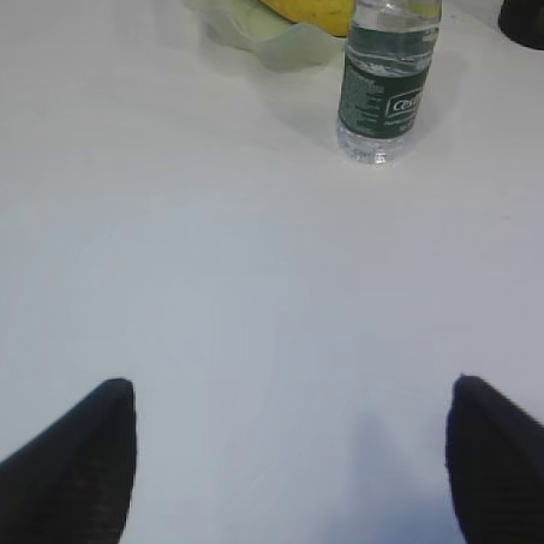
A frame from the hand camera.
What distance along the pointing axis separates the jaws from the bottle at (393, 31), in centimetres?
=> 30.6cm
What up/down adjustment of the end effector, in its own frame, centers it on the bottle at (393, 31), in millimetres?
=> Up 75mm
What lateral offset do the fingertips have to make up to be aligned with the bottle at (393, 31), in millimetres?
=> Right 68mm
